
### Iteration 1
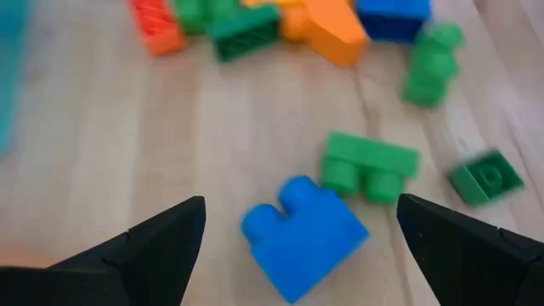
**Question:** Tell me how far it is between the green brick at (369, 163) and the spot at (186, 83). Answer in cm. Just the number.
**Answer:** 16.8

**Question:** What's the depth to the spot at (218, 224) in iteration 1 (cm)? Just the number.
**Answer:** 20.0


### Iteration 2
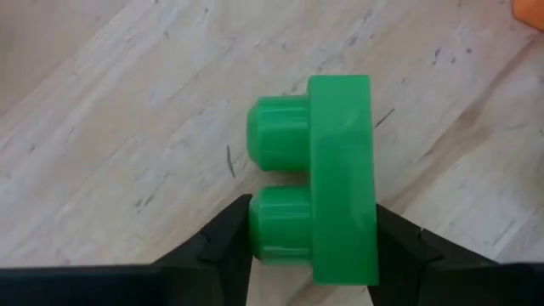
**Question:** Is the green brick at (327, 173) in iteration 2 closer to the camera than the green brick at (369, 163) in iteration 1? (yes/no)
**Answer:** Yes.

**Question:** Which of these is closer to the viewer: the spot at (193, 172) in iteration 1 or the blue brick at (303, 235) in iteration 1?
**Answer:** blue brick at (303, 235) in iteration 1


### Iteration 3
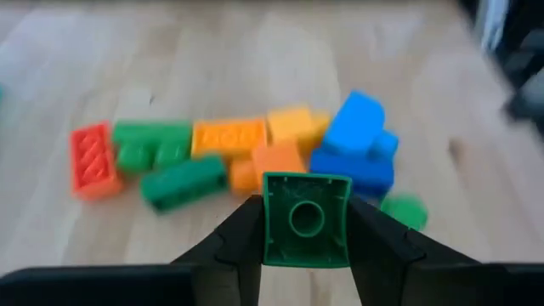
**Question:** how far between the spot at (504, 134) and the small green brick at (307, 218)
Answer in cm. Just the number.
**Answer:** 27.2

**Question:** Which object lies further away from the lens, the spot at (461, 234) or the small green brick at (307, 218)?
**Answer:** spot at (461, 234)

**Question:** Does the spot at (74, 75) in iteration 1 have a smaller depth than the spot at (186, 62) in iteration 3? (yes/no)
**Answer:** Yes.

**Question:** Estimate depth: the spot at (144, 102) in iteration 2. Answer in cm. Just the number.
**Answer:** 12.0

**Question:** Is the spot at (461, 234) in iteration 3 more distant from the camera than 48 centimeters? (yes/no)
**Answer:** No.

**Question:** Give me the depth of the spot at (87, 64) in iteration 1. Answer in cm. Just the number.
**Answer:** 25.0

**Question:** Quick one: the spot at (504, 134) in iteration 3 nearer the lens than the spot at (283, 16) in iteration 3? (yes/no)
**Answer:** Yes.

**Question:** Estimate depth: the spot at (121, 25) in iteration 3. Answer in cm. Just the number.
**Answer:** 35.1

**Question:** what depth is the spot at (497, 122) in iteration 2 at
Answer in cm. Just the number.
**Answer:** 11.7

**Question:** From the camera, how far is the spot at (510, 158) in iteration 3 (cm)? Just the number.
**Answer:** 25.2

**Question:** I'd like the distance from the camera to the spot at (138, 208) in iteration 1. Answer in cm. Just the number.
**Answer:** 20.4

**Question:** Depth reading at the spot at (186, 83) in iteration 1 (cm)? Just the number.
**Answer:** 24.3

